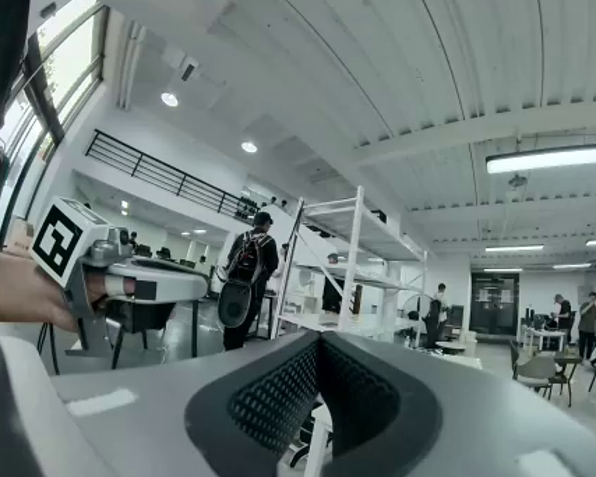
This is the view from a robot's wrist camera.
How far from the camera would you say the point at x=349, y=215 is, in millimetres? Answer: 1592 millimetres.
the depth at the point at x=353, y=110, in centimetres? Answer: Roughly 178.5 centimetres.
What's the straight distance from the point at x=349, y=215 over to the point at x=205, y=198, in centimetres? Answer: About 635.0 centimetres, straight-line.
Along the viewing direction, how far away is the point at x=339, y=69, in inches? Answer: Somewhere near 54.5 inches.
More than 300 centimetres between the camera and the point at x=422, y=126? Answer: nope
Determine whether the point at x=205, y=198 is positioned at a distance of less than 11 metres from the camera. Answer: yep
